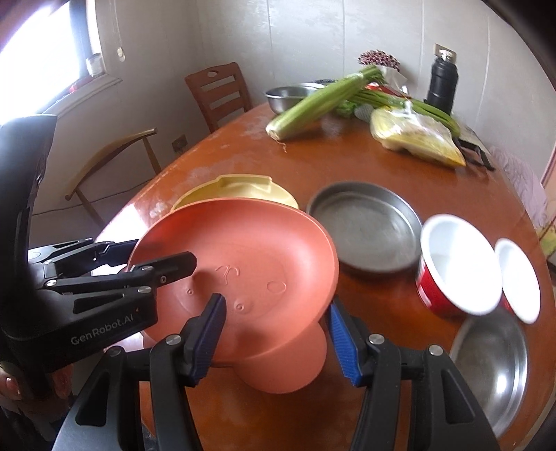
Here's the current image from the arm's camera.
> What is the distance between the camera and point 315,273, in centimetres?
13.9 centimetres or so.
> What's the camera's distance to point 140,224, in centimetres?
It's roughly 27.6 centimetres from the lens.
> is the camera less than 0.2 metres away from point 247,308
yes
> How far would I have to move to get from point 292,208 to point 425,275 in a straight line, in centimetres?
roughly 13.7 centimetres
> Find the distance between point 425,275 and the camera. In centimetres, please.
Estimated at 15.8 centimetres.
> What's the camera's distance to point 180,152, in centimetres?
Approximately 114.0 centimetres.
